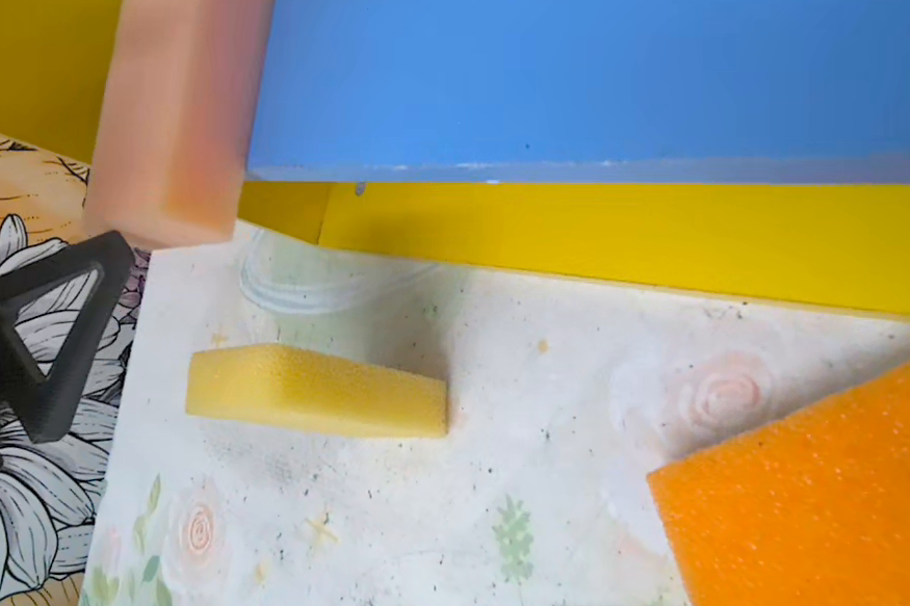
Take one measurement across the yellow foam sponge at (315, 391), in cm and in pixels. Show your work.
Physical size: about 12.4 cm
Edges: (188, 372), (446, 411)
Apparent size = sqrt((446 - 188)^2 + (411 - 372)^2) = 261 px
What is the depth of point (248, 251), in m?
0.528
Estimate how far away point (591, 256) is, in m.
0.304
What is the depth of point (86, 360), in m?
0.267
